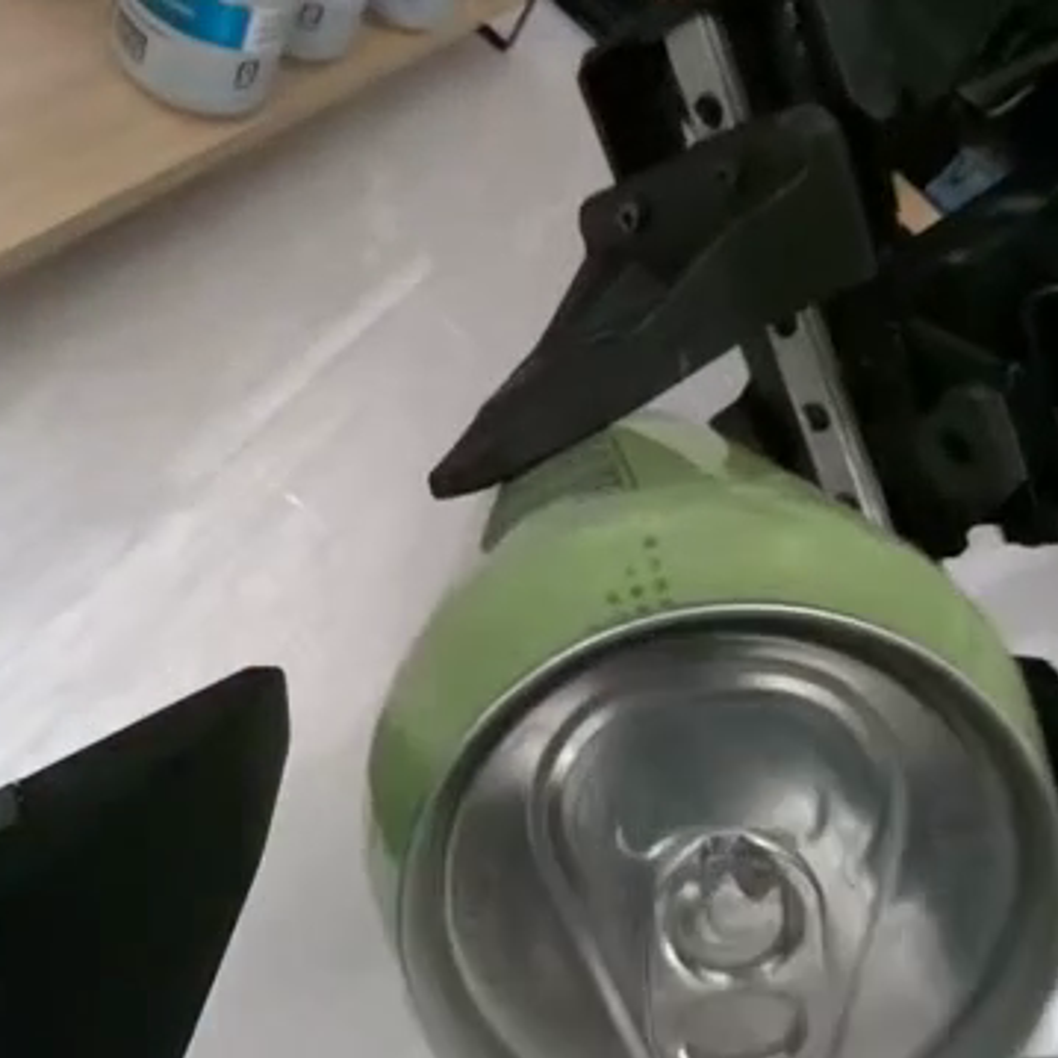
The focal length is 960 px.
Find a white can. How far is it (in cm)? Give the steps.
Pixel: (201, 45)
Edges: (119, 57), (278, 57)
Size in pixels = 278 - 119 = 159 px
Actual size ≈ 5.2 cm
Depth = focal length · actual size / size in pixels = 960 · 5.2 / 159 = 31.4 cm
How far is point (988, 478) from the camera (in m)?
0.18
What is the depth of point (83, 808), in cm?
7.1
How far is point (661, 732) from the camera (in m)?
0.07
